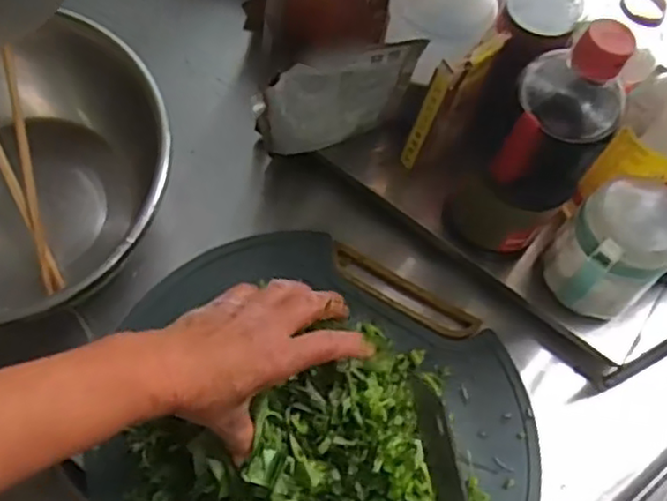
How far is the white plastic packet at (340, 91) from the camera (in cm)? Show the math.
Edges: (253, 113), (428, 43)
Actual span ≈ 15.8 cm
Span in pixels = √((428 − 253)² + (113 − 43)²) = 188 px
Focal length ≈ 680 px
Depth = focal length × actual span ÷ span in pixels = 680 × 15.8 ÷ 188 = 57.1 cm
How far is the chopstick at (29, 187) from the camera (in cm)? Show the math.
Edges: (2, 46), (55, 291)
Actual span ≈ 21.1 cm
Span in pixels = √((55 − 2)² + (291 − 46)²) = 251 px
Depth = focal length × actual span ÷ span in pixels = 680 × 21.1 ÷ 251 = 57.2 cm
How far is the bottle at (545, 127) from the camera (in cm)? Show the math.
Edges: (615, 20), (484, 248)
Actual span ≈ 19.9 cm
Span in pixels = √((615 − 484)² + (248 − 20)²) = 263 px
Depth = focal length × actual span ÷ span in pixels = 680 × 19.9 ÷ 263 = 51.5 cm
